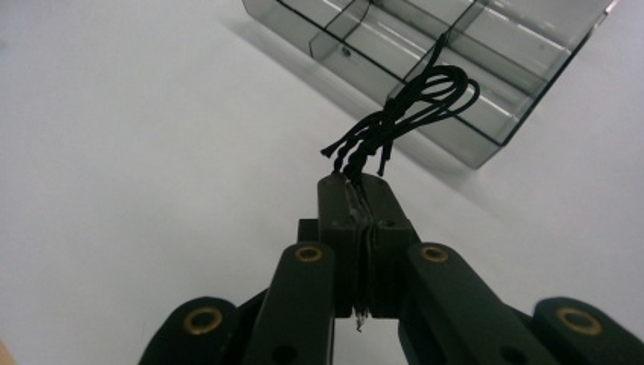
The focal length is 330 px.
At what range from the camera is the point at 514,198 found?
18.9 centimetres

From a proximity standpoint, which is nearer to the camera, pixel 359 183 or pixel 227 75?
pixel 359 183

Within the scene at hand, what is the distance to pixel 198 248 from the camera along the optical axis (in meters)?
0.191

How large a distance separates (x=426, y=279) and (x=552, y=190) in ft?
0.554

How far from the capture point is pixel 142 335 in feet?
0.585

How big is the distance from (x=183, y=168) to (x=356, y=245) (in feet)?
0.532

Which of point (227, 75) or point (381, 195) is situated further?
point (227, 75)

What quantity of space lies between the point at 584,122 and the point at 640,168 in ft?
0.126

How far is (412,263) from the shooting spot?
69mm

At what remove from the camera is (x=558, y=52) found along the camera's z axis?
213mm

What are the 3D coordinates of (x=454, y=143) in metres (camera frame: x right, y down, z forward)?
(0.077, -0.022, 0.190)

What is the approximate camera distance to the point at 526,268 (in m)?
0.176

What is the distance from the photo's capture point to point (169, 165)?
0.209m

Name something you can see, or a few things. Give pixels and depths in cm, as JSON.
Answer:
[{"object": "compartment box", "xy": [486, 61], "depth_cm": 19.9}]

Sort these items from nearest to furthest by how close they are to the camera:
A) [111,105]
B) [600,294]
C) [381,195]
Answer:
[381,195] < [600,294] < [111,105]

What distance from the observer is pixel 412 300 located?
6.8 centimetres

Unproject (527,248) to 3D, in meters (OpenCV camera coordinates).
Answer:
(0.113, 0.036, 0.179)

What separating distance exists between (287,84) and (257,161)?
0.192 ft
